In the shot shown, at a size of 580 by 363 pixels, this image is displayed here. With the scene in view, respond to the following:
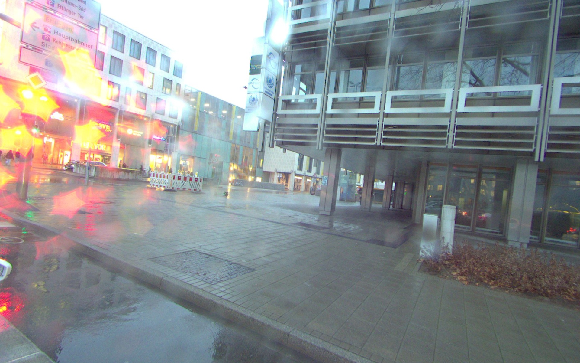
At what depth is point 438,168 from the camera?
14476 mm

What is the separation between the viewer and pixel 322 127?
1273cm

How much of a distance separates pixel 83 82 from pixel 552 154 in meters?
16.0

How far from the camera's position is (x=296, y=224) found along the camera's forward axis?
10422mm

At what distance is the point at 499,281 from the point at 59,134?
170ft

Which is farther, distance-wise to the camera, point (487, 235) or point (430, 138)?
point (487, 235)

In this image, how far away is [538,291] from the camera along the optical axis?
211 inches

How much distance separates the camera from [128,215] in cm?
858

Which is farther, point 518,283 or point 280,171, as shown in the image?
point 280,171

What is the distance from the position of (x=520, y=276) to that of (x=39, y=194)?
14677 mm

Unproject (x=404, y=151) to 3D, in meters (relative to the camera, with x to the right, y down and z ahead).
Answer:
(4.70, -1.53, 12.43)

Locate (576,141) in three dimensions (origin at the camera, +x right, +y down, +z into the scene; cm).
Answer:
(856, -140, 896)

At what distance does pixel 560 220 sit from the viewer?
25492mm

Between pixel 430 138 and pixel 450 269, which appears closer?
pixel 450 269

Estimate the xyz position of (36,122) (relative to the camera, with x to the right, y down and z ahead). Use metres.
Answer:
(-34.98, -8.80, 40.86)

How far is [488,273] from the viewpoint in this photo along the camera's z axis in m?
5.75

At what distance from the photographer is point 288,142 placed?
584 inches

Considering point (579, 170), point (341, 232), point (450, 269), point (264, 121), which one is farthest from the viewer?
point (264, 121)

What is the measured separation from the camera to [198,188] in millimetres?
20461

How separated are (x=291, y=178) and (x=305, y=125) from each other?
199 feet

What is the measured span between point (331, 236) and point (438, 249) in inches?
119

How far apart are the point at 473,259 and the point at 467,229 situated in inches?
318

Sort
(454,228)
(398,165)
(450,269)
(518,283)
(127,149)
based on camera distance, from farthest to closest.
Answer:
(127,149)
(398,165)
(454,228)
(450,269)
(518,283)
